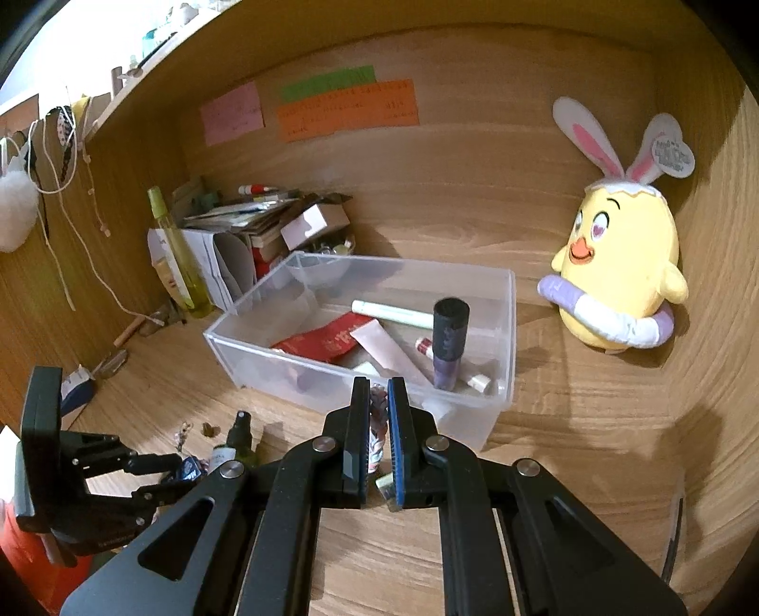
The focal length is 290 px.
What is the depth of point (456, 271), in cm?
28.5
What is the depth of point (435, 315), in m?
0.203
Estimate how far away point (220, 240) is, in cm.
33.3
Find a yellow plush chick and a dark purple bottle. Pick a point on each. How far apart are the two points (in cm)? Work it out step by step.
Yellow plush chick: at (620, 253), depth ≈ 18.2 cm
Dark purple bottle: at (451, 311), depth ≈ 19.9 cm
Gap across the image ≈ 16.7 cm
Depth gap = 19.9 - 18.2 = 1.7 cm
Total distance = √(gap across the image² + depth gap²) = √(16.7² + 1.7²) = 16.8 cm
